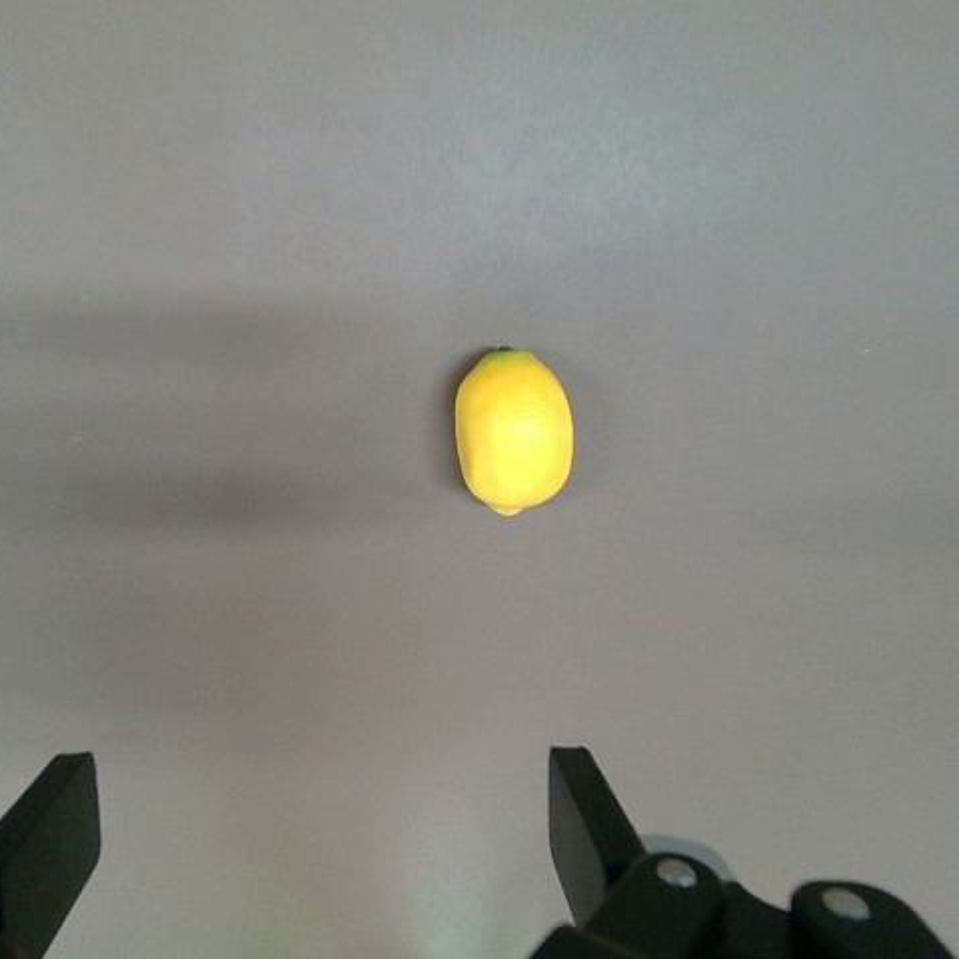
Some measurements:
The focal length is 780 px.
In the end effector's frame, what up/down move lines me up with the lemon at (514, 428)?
It's 6.1 cm up.
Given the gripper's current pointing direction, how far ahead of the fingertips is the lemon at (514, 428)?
I'd say 22.8 cm.
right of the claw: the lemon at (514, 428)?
Yes
